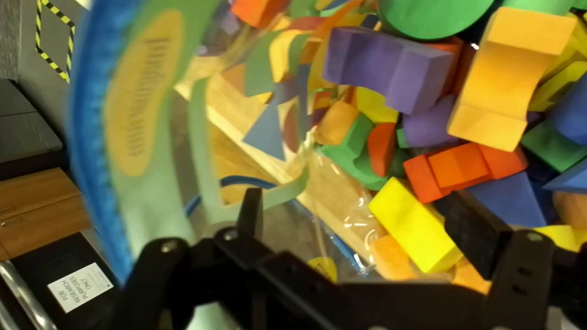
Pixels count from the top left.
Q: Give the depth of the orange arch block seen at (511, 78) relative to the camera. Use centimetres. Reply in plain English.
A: The orange arch block seen at (511, 78) is at a depth of 20.2 centimetres.
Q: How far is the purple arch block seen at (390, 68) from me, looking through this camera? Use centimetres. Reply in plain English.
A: From the lens, the purple arch block seen at (390, 68) is about 23.2 centimetres away.
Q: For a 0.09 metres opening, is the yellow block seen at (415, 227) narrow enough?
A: Yes.
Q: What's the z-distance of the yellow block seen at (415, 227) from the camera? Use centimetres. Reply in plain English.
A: The yellow block seen at (415, 227) sits 27.4 centimetres from the camera.
